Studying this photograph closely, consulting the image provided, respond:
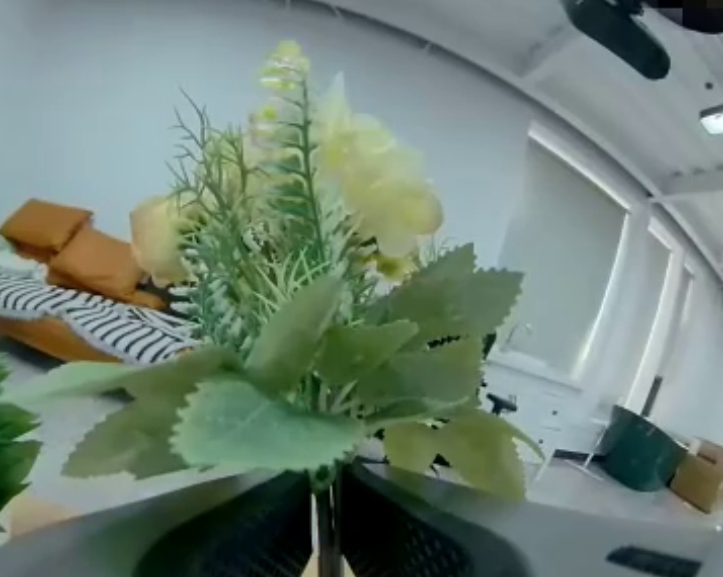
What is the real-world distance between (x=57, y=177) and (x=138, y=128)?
0.627m

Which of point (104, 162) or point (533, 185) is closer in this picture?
point (104, 162)

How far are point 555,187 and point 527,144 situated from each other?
0.418 m

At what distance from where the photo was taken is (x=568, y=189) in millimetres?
2234

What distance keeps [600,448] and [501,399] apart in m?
2.468

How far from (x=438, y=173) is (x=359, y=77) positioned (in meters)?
0.792

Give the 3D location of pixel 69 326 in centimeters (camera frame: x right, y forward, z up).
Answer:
(-120.2, 93.8, -13.7)

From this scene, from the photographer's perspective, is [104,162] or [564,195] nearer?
[104,162]

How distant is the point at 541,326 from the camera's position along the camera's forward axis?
2197mm

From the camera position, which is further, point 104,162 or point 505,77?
point 505,77

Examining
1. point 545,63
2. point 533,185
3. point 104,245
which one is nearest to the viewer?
point 104,245

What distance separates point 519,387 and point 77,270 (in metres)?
2.480

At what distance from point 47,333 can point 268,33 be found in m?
2.124

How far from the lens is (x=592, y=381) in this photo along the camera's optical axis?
7.722ft

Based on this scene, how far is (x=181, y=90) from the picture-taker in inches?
59.78

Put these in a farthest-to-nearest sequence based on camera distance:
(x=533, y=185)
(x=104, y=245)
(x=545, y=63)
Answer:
(x=533, y=185)
(x=545, y=63)
(x=104, y=245)

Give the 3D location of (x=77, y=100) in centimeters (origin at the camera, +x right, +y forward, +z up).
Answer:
(-179.6, 135.9, 129.7)

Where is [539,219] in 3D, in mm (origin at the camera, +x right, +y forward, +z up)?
(1338, 2154, 529)

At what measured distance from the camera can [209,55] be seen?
156.6cm

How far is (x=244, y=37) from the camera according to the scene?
63.21 inches

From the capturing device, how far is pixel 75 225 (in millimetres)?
1286

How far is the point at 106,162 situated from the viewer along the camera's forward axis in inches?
57.19

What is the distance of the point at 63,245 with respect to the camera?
120.3 cm
